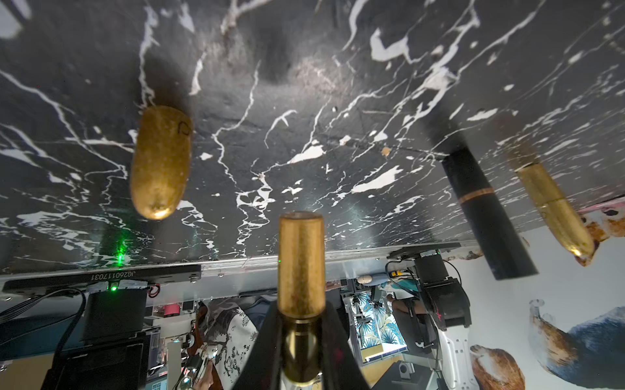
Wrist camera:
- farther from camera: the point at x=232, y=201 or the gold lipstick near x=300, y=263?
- the point at x=232, y=201
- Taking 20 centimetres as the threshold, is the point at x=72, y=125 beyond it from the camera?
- no
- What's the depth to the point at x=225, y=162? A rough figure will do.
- 12 centimetres
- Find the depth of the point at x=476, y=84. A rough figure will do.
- 10 centimetres
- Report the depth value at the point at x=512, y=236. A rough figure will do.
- 13 centimetres
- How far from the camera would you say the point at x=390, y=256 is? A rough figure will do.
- 51 centimetres
